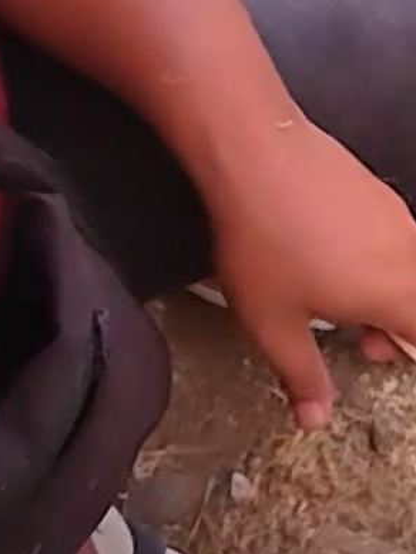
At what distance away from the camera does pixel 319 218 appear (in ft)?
1.183

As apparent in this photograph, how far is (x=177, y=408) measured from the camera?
2.681ft

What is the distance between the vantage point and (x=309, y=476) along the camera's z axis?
790mm

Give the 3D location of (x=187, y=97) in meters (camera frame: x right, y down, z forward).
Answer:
(-0.008, -0.073, 0.351)

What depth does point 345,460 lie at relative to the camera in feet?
2.625

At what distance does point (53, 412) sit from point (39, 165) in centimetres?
9.0

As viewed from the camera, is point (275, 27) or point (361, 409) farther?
point (361, 409)

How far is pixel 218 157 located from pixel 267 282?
0.056 metres

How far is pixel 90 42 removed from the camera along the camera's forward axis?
37.6cm

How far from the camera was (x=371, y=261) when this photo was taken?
1.192 ft

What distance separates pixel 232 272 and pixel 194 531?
48.5cm

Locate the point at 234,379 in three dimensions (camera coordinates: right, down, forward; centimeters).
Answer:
(2.5, 9.4, 81.8)

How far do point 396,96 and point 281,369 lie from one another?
0.138 metres

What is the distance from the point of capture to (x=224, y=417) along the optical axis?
0.813 meters

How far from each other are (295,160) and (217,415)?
1.596ft

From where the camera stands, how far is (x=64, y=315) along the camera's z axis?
0.323 m

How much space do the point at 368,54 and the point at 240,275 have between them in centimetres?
12.2

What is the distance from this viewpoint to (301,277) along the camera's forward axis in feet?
1.187

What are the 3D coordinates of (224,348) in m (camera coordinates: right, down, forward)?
(0.016, 0.065, 0.822)
